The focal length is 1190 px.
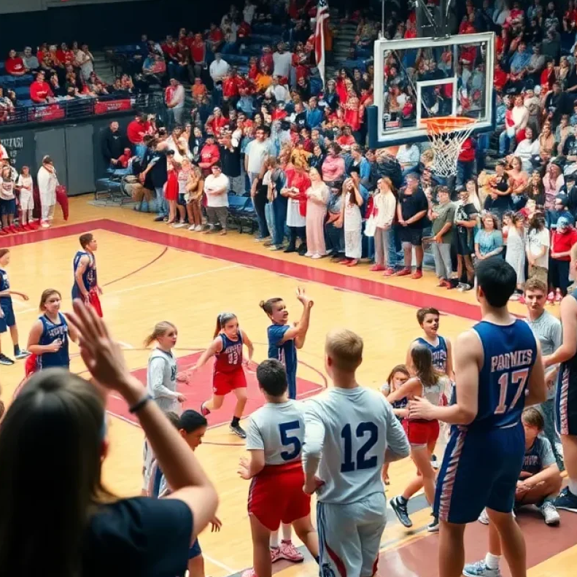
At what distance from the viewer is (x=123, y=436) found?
11.8m

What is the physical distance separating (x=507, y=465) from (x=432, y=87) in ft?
37.2

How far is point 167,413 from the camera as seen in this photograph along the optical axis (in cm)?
841

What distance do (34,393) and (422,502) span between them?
24.6ft

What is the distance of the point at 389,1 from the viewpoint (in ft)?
91.1

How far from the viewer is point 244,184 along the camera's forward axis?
2191 centimetres

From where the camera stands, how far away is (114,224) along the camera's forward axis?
72.2ft

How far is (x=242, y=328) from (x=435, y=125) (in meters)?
4.34

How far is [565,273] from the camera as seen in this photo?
16.3m

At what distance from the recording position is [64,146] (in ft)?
79.1

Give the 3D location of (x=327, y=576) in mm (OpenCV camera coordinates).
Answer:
(206, 1533, 6354)

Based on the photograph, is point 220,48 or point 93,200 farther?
point 220,48

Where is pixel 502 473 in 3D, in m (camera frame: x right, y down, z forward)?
(1.19, 1.03, 6.63)

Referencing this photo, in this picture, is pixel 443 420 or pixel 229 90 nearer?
pixel 443 420

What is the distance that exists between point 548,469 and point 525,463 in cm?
18

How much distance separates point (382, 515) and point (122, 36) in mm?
24790

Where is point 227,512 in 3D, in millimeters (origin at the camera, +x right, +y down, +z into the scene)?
(-503, 1840, 9824)

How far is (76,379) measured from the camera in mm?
2389

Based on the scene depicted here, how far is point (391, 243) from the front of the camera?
18359 millimetres

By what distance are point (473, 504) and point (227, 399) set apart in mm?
6451

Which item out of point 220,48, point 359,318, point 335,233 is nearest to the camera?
point 359,318

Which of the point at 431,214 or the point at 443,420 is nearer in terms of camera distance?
the point at 443,420

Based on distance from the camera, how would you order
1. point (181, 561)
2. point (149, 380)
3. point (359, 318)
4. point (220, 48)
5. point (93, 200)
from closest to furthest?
point (181, 561)
point (149, 380)
point (359, 318)
point (93, 200)
point (220, 48)
